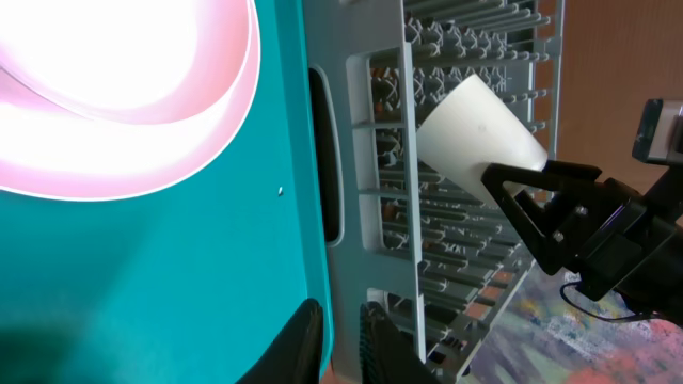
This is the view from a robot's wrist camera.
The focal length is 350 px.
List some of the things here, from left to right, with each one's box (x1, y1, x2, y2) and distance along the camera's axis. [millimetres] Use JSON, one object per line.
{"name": "pink bowl", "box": [0, 0, 260, 201], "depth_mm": 168}
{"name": "pink bowl", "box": [0, 0, 250, 124], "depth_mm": 192}
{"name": "gray dish rack", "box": [304, 0, 565, 383], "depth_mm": 376}

